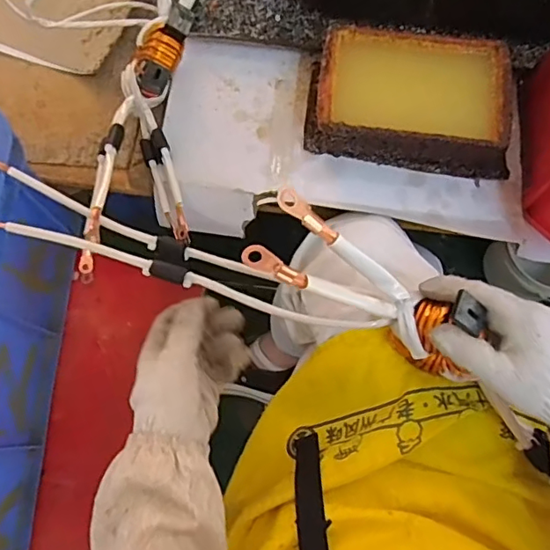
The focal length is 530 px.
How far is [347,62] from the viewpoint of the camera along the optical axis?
1.906 ft

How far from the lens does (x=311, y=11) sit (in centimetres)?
64.7

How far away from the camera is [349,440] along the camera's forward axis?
18.88 inches

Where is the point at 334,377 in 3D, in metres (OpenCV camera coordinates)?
(0.057, 0.096, 0.507)

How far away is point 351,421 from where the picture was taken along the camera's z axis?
0.500 metres

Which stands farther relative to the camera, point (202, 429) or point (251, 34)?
point (251, 34)

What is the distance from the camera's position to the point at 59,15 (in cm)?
69.6

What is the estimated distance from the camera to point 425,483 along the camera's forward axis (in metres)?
0.456

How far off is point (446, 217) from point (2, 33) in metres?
0.611

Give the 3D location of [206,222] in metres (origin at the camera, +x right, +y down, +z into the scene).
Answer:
(-0.077, -0.061, 0.607)

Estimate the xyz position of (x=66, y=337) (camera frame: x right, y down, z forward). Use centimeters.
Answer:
(-23.8, 7.0, 62.8)

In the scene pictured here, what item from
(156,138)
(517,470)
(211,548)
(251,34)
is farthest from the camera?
(251,34)

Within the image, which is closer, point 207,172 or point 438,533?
point 438,533

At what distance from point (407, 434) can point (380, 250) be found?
0.171 m

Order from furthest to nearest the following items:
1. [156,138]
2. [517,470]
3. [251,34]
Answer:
[251,34], [156,138], [517,470]

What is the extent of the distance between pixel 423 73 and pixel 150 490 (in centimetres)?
48.9

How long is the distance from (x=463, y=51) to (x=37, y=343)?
1.844ft

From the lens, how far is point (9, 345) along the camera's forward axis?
0.541m

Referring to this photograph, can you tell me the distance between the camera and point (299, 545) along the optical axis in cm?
43.1

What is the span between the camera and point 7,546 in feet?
1.809

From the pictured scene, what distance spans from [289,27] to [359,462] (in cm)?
49.9

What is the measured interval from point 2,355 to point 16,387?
4.4 cm

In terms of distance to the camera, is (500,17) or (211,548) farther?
(500,17)
